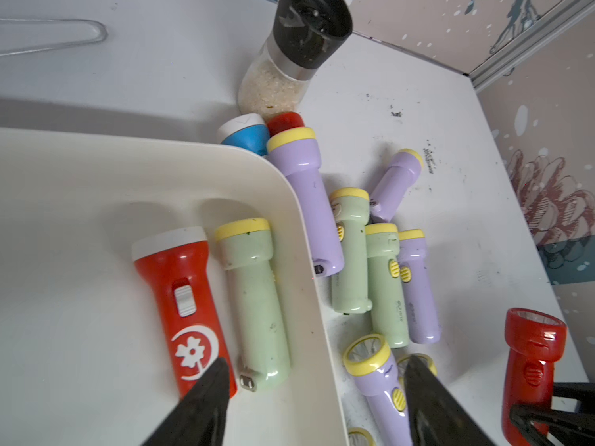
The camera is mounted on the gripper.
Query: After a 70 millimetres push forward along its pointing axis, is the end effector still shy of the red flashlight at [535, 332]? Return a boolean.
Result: true
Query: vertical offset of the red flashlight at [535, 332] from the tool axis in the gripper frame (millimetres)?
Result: down 109 millimetres
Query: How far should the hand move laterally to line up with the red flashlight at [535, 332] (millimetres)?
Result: right 199 millimetres
